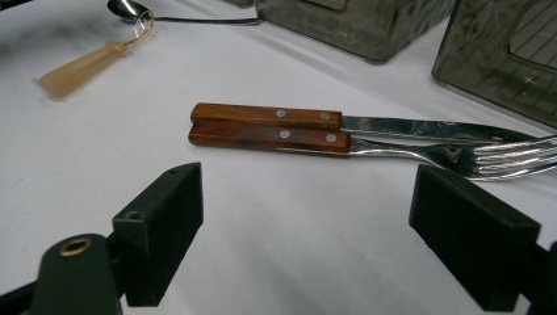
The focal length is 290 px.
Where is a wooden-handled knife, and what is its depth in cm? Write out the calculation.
Location: (314, 118)
Opposite edges: (192, 110), (531, 137)
Span in pixels = √((531 - 192)² + (137 - 110)²) = 340 px
Real span ≈ 19.4 cm
Depth = focal length · real span / span in pixels = 290 · 19.4 / 340 = 16.5 cm
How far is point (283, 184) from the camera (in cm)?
15.4
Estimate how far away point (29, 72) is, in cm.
27.7
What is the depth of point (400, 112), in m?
0.18
